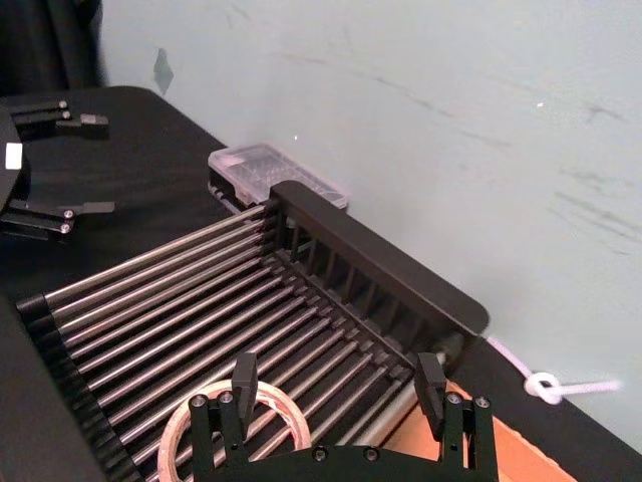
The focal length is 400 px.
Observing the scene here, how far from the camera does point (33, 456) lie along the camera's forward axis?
170mm

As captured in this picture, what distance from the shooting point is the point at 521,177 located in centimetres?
29.7

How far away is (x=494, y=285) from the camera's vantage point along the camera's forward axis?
349mm

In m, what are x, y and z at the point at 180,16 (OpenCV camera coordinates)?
(-0.205, -0.330, 0.560)

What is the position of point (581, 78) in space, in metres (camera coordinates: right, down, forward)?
(0.164, -0.107, 0.248)

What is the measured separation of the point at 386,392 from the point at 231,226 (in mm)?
184

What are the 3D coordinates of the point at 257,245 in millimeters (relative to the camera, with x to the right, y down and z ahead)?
(-63, -1, 379)

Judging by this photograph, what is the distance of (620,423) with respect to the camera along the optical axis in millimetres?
311

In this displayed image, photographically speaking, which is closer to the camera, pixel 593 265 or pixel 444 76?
pixel 593 265

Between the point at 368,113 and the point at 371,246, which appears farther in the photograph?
the point at 368,113

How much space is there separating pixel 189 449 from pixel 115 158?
1.352ft

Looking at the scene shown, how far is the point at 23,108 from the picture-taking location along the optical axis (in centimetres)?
27.3

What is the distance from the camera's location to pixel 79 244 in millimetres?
389

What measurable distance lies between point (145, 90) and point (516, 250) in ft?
2.229

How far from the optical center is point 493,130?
0.984ft

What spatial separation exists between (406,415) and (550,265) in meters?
0.163

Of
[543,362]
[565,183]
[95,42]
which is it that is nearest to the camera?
[565,183]

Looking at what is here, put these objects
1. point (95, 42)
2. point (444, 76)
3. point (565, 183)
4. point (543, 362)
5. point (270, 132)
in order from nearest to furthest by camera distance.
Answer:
point (565, 183) < point (444, 76) < point (543, 362) < point (270, 132) < point (95, 42)

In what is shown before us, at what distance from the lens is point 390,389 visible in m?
0.306

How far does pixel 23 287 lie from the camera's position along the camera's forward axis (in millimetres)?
338

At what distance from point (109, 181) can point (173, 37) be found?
26.8 centimetres

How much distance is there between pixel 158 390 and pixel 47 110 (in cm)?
21.4
